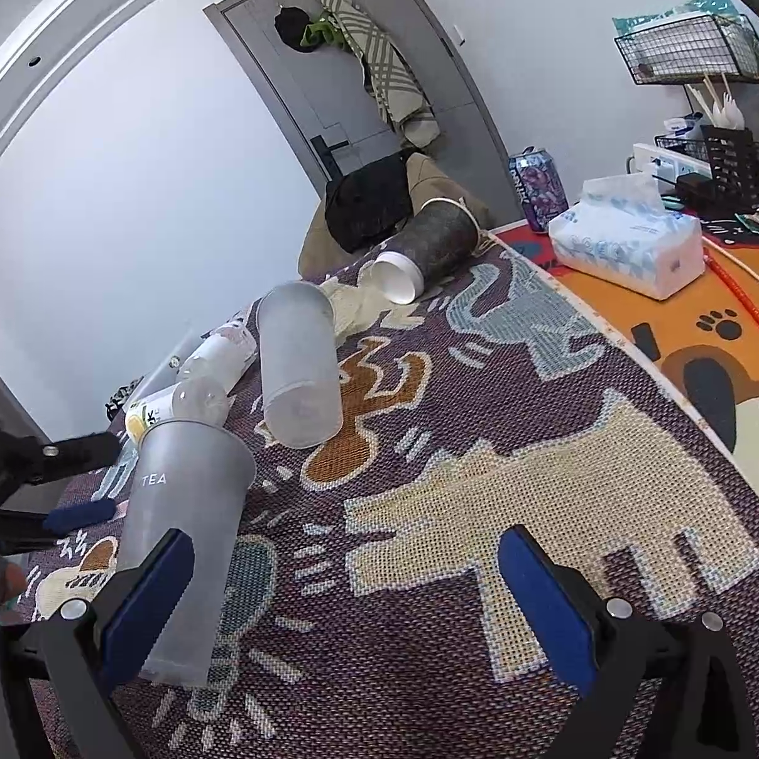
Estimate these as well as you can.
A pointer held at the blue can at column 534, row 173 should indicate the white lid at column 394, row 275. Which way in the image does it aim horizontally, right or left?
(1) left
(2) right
(1) left
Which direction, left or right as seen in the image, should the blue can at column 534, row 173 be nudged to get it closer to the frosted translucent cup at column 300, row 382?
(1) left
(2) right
(1) left
